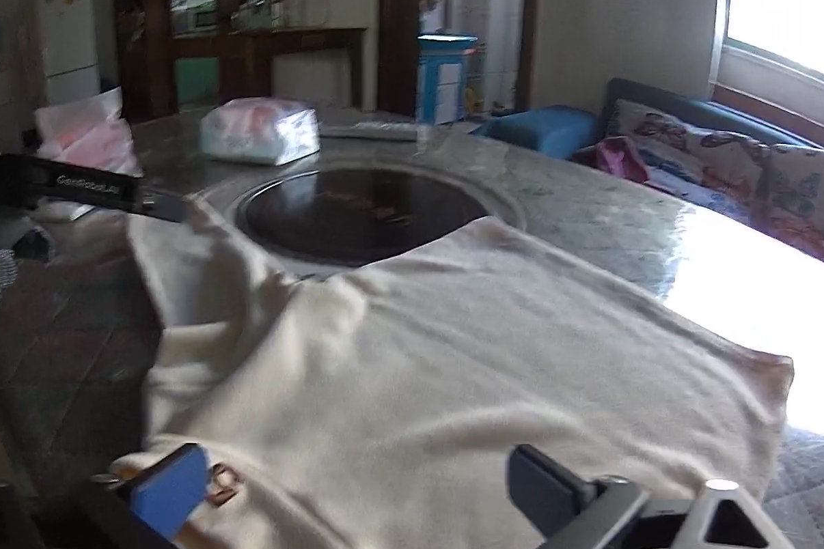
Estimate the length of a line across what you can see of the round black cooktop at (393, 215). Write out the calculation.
Actual size ~ 23.4 cm
Endpoints: (236, 219), (490, 213)
Apparent size = sqrt((490 - 236)**2 + (219 - 213)**2) = 254 px
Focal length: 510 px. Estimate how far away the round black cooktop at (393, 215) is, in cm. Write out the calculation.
Distance = focal length * actual size / apparent size = 510 * 23.4 / 254 = 47.0 cm
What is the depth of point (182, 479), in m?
0.116
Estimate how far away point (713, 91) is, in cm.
156.3
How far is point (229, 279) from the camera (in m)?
0.334
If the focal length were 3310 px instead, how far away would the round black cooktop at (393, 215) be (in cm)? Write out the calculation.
Distance = focal length * actual size / apparent size = 3310 * 23.4 / 254 = 304.9 cm
